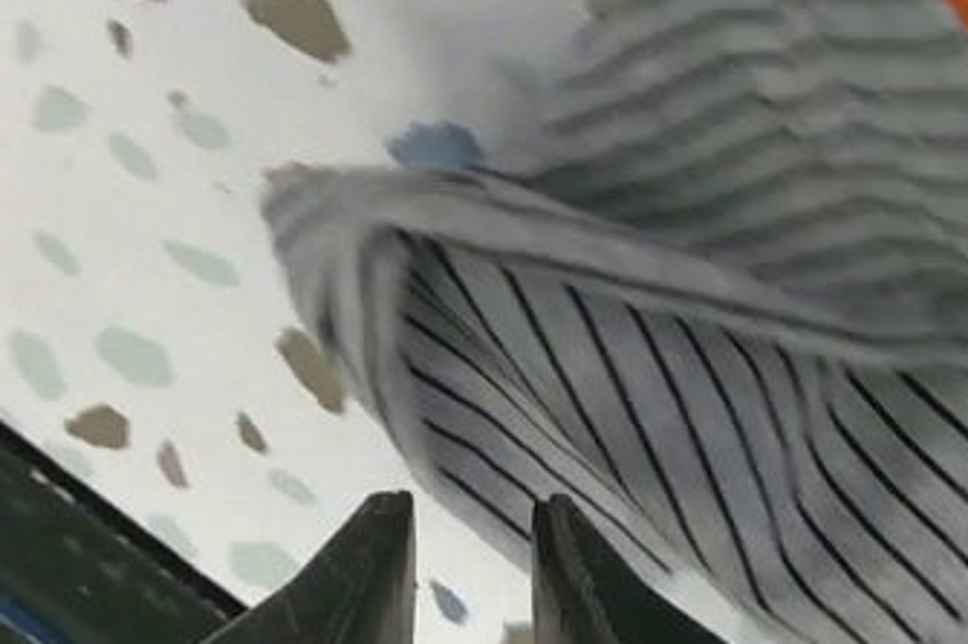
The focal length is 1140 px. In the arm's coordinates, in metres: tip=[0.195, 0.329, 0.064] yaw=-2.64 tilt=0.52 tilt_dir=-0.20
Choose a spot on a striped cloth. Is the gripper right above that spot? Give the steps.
Striped cloth: pixel (914, 270)
Going straight down, the gripper lands at: (544, 402)
Error right in the picture ≈ 0.047 m
Error up in the picture ≈ 0.027 m
Picture right, in the arm's axes = (cos(yaw), sin(yaw)) = (cos(-2.64), sin(-2.64)) = (-0.877, -0.481)
Picture up, in the arm's axes = (-sin(yaw), cos(yaw)) = (0.481, -0.877)
Move = error right × picture right + error up × picture up = 0.047 × (-0.877, -0.481) + 0.027 × (0.481, -0.877) = (-0.028, -0.046) m
Target = tip + move = (0.195, 0.329) + (-0.028, -0.046) = (0.167, 0.283) m
Length of the move = √((-0.028)² + (-0.046)²) = 0.054 m
Lined up (within 0.02 m)? 0.054 ≥ 0.02, so no
